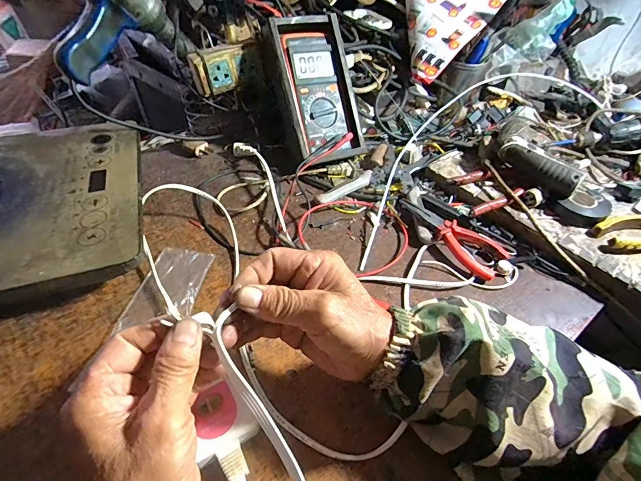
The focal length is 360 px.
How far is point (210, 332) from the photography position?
0.824ft

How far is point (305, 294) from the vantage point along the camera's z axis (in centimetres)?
25.6

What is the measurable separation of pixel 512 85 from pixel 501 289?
1.537 feet

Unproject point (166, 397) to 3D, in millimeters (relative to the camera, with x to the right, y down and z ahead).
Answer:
(-87, 88, 211)

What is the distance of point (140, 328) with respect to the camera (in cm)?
24.2

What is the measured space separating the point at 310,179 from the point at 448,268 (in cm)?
23.5

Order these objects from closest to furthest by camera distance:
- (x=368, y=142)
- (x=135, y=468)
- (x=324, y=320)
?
(x=135, y=468), (x=324, y=320), (x=368, y=142)

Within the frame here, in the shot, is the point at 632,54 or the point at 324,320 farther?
the point at 632,54

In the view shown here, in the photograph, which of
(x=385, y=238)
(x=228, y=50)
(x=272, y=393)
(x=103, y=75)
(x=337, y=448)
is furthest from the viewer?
(x=103, y=75)

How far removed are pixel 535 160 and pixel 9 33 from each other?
100.49 inches

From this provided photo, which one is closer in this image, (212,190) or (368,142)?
(212,190)

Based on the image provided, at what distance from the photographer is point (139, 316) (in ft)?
1.226

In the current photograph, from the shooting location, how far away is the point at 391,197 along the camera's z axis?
520 mm

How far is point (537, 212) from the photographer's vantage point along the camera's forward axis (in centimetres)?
46.8

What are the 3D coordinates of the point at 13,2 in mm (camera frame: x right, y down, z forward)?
(-1412, -1100, 1764)

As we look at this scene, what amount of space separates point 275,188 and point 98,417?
0.358 m

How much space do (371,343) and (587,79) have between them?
91.2cm

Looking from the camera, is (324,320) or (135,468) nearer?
(135,468)

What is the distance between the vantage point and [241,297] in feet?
0.834

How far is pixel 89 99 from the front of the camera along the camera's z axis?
5.251 feet

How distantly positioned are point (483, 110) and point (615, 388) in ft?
1.737

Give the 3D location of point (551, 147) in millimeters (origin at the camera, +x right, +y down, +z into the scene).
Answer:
(376, -151, 568)

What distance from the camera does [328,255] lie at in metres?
0.279
